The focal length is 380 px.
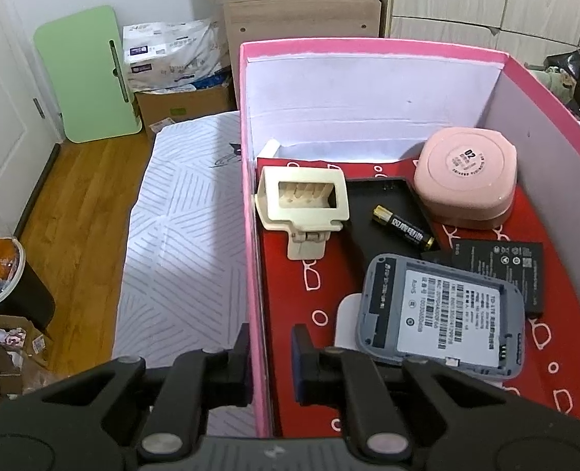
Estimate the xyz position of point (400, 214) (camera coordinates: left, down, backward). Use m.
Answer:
(-0.075, -0.015, -0.257)

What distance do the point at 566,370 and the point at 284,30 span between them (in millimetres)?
1105

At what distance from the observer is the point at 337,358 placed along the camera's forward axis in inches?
3.68

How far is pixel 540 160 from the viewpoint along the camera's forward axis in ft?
0.79

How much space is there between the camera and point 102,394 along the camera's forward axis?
0.07 m

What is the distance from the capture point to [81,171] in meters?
1.43

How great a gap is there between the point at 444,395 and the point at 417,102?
0.26 meters

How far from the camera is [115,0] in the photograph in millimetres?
1162

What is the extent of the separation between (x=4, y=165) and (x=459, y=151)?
148.8cm

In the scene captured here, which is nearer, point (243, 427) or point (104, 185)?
point (243, 427)

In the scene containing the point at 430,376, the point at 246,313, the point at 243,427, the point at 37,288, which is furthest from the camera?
the point at 37,288

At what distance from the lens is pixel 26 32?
1152 mm

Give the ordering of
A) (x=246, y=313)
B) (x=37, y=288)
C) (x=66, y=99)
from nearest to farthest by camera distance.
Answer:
1. (x=246, y=313)
2. (x=37, y=288)
3. (x=66, y=99)

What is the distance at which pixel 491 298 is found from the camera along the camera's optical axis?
202 mm

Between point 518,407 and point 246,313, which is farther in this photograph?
point 246,313

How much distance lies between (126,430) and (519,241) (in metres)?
0.27

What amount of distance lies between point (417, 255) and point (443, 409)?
17.3cm

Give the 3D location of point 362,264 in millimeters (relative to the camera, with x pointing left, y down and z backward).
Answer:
(-43, 17, -228)

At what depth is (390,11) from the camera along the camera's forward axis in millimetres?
945

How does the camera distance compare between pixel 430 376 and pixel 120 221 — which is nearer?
pixel 430 376

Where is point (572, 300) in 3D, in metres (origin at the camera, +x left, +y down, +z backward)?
(-0.192, 0.042, -0.207)

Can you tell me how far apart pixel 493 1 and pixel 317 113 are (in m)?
1.09

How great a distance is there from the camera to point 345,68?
261 millimetres
